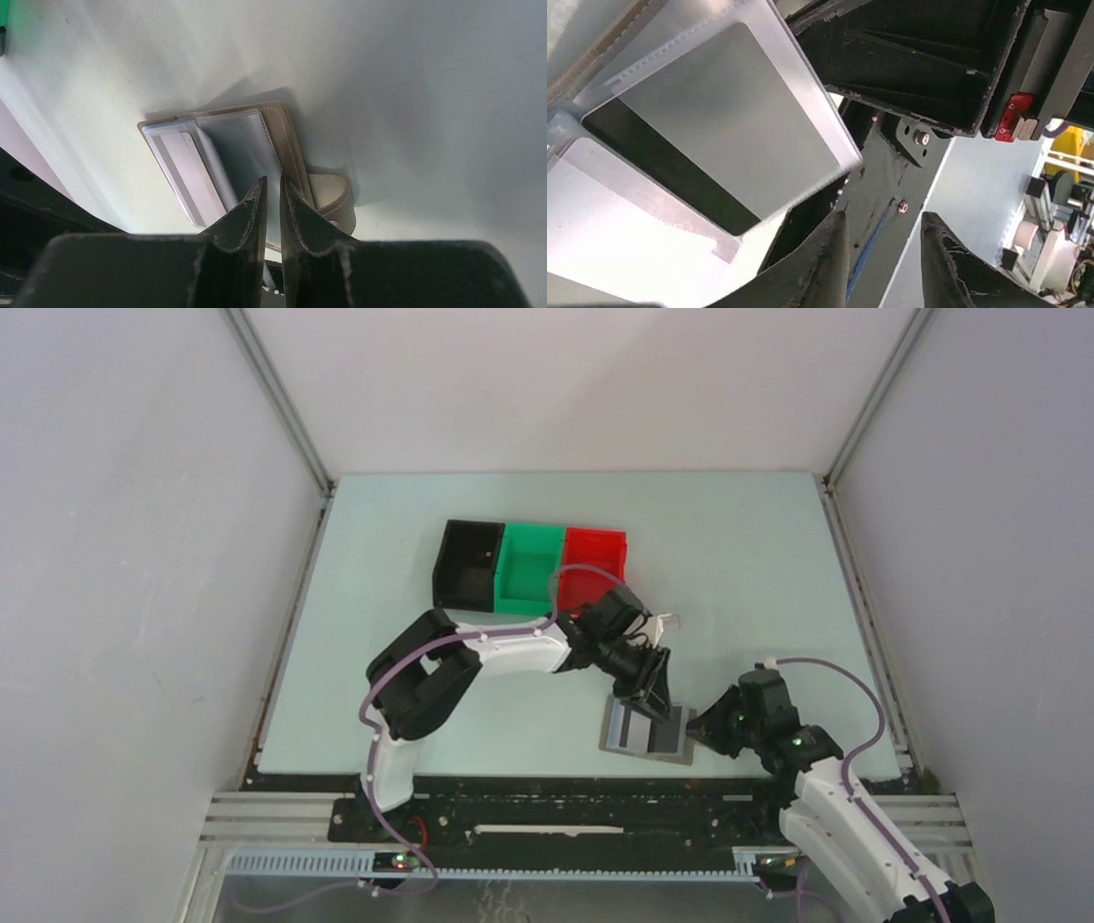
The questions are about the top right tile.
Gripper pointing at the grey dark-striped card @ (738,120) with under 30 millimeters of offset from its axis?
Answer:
nope
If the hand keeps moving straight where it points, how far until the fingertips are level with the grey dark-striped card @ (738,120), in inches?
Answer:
1.5 inches
